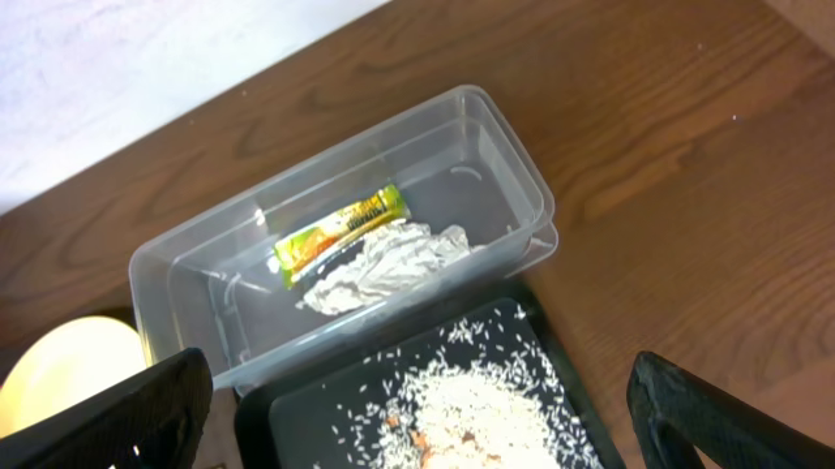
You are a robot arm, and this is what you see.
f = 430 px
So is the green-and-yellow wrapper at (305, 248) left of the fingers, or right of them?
Hmm, left.
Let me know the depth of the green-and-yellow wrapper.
I'd estimate 400 mm.
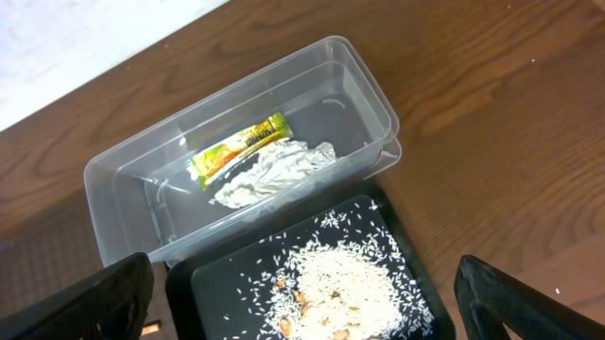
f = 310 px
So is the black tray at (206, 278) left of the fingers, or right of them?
Hmm, left.
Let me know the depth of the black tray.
I'd estimate 376 mm.
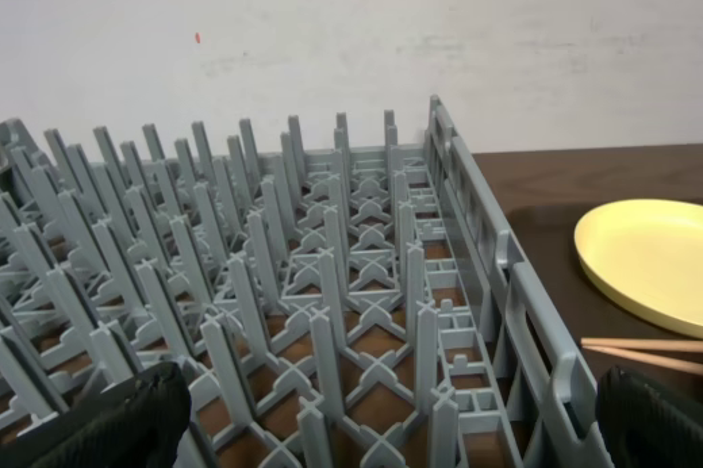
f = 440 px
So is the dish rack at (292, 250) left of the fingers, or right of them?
Hmm, left.
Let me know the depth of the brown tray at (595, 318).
I'd estimate 329 mm.
